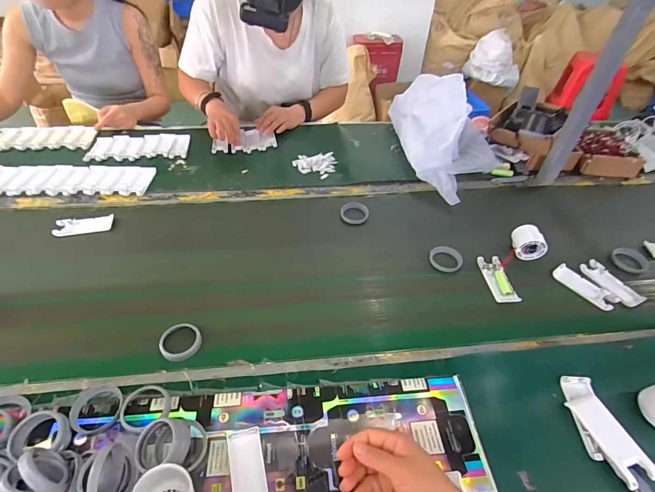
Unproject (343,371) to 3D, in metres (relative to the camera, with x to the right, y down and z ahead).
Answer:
(0.023, 0.181, 0.521)

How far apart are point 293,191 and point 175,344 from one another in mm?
423

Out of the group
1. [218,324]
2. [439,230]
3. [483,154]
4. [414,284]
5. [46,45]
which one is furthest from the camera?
[46,45]

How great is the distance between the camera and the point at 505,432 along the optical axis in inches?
18.38

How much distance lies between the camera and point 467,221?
772mm

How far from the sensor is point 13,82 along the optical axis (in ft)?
3.330

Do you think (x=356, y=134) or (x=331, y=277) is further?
(x=356, y=134)

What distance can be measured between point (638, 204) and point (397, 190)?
0.583 metres

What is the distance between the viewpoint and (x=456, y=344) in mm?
592

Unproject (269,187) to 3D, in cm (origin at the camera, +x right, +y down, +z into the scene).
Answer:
(-13.4, -13.6, 83.6)

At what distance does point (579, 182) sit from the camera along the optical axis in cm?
91.4

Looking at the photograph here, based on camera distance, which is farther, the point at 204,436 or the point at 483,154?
the point at 483,154

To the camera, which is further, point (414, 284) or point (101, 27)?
point (101, 27)

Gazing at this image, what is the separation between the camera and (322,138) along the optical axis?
3.342 feet

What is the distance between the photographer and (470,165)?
901mm

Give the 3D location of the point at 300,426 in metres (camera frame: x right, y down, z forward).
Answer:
(-0.035, 0.232, 0.465)

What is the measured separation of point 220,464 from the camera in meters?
0.433

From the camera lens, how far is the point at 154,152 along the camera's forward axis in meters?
0.914

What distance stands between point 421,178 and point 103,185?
72.2cm

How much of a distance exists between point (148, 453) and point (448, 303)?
1.644 ft

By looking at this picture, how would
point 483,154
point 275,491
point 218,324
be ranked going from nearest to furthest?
point 275,491, point 218,324, point 483,154

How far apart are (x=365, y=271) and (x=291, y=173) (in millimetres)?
321

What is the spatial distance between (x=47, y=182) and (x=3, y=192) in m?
0.082
